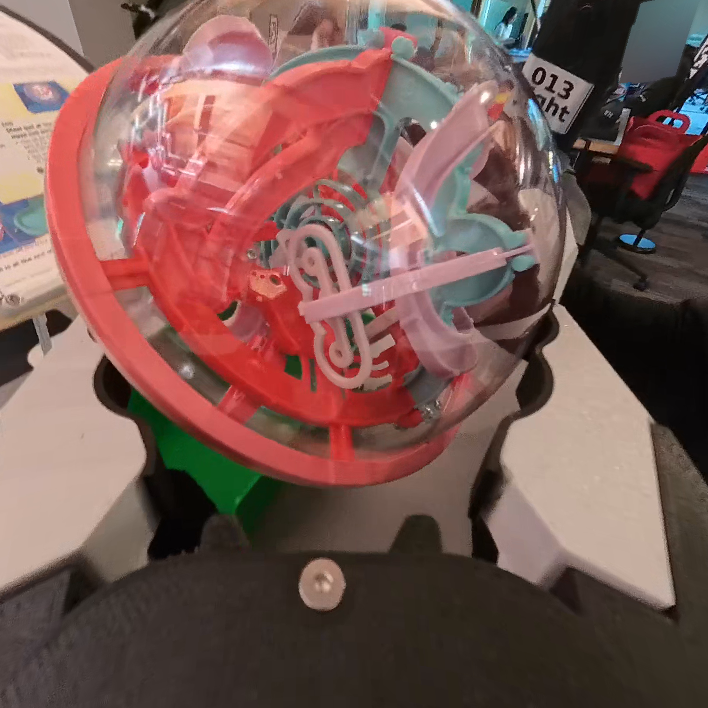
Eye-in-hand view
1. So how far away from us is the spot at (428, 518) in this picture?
~0.064 m
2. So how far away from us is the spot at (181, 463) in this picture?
~0.415 m
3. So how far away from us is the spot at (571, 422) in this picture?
~0.082 m
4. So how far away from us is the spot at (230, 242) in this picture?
~0.081 m
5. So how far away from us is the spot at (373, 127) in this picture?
~0.087 m
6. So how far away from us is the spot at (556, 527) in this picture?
~0.065 m
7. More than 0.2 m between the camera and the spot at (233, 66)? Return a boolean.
False
